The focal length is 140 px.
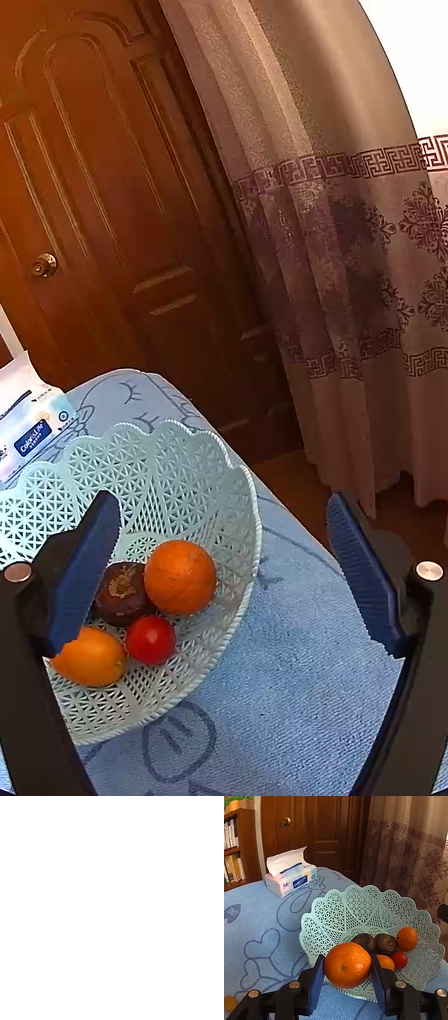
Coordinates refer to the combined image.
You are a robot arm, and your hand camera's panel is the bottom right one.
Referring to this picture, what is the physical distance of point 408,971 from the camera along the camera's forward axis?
17.0 centimetres

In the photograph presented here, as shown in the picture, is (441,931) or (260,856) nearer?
(441,931)

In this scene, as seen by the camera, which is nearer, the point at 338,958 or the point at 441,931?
the point at 338,958

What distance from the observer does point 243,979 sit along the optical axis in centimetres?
16.2

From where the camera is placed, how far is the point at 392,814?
0.588 metres

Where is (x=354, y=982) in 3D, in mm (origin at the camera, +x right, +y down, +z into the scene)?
(13, 55, 94)

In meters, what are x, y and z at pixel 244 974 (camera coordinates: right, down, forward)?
(-0.148, 0.100, 0.169)

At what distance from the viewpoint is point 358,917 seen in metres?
0.269

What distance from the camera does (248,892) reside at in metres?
0.366

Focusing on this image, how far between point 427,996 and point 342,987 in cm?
6.4

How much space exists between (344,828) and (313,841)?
0.829ft

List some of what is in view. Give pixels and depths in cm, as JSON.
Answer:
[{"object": "large orange", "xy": [347, 965], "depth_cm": 9.5}]

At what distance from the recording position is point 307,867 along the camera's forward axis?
375 mm

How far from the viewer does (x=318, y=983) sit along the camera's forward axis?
0.086 m

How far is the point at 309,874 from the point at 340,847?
781 millimetres

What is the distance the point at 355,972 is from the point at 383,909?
0.649ft

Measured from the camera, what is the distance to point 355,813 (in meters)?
0.906

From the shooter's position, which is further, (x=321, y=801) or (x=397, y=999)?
(x=321, y=801)
